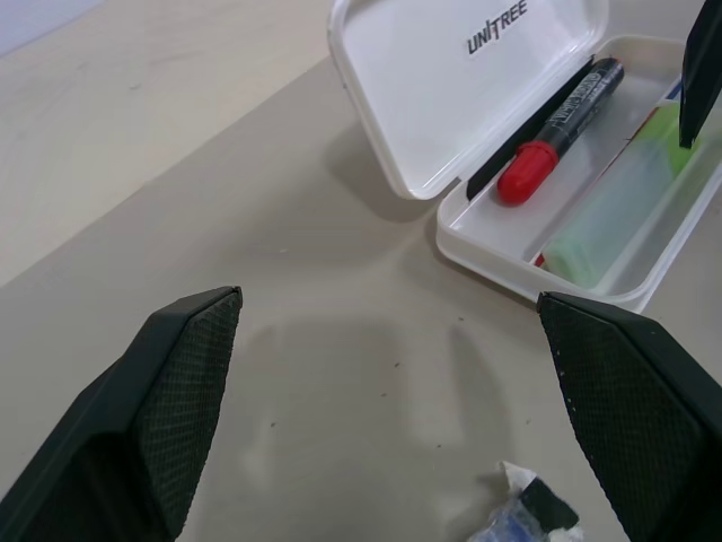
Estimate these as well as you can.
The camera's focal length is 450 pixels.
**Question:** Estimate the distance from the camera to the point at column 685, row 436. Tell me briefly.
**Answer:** It's 0.059 m away.

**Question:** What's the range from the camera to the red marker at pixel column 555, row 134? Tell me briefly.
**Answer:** Looks like 0.208 m.

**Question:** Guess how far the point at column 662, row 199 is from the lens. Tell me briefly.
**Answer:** Approximately 0.185 m.

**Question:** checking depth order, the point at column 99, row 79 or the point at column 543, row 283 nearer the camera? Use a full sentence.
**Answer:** The point at column 543, row 283 is closer to the camera.

